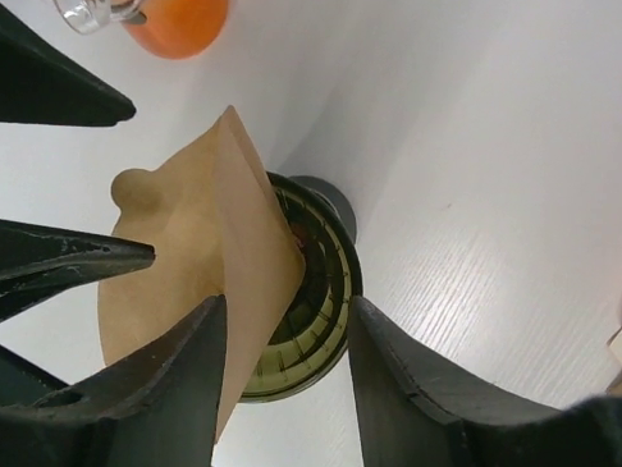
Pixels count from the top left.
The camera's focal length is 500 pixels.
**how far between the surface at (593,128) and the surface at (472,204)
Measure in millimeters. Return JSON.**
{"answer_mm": 103}

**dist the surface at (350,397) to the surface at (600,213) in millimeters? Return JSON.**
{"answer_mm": 252}

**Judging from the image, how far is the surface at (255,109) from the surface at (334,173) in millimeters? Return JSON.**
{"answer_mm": 85}

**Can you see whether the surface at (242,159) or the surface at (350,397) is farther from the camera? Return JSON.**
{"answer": "surface at (350,397)"}

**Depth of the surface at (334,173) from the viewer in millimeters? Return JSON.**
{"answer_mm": 415}

